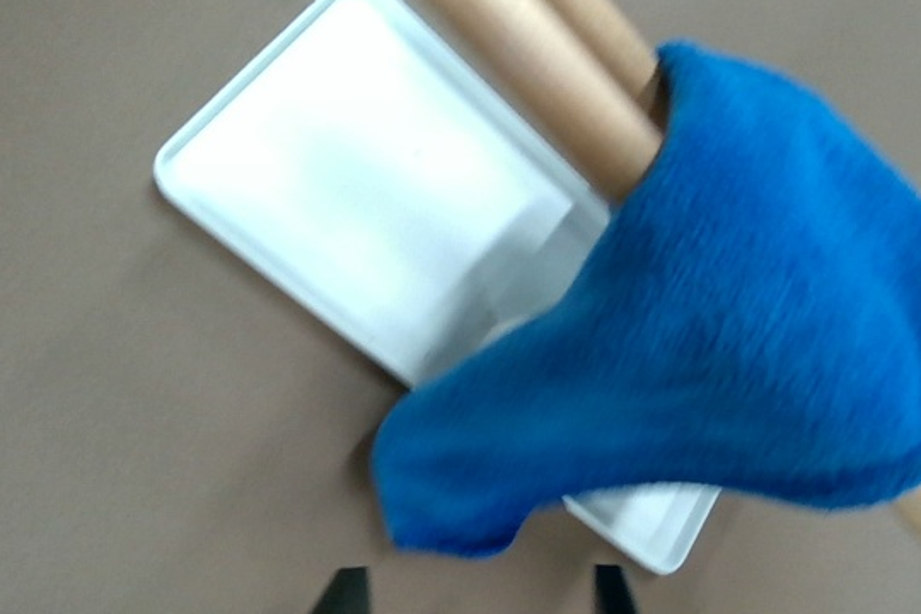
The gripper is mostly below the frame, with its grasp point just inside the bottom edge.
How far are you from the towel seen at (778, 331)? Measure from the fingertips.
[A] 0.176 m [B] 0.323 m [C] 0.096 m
[C] 0.096 m
